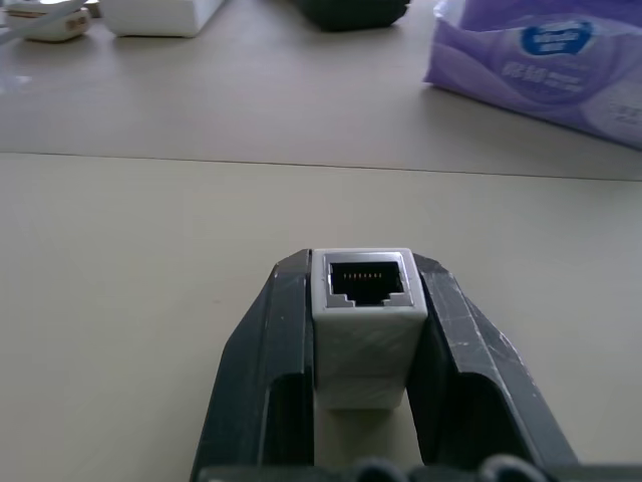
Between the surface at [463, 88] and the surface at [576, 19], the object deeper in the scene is the surface at [463, 88].
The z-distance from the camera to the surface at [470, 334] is 0.062 m.
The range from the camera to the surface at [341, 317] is 0.067 m.
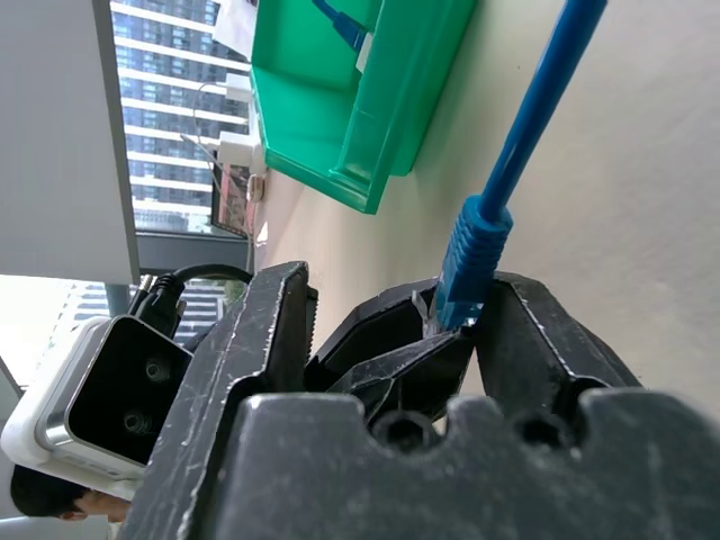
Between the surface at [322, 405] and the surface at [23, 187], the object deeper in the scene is the surface at [23, 187].
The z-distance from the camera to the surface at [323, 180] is 0.230 m.
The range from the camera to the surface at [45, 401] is 0.126 m.
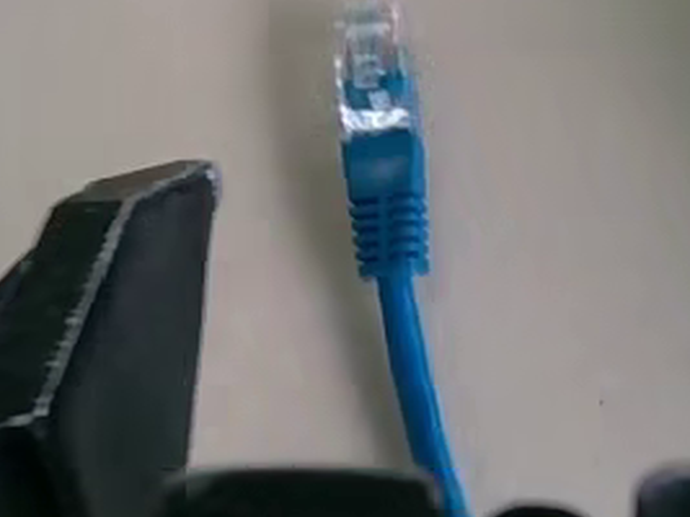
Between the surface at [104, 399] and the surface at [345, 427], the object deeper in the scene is the surface at [345, 427].
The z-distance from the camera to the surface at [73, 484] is 0.065 m.
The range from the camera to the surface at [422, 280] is 0.168 m.
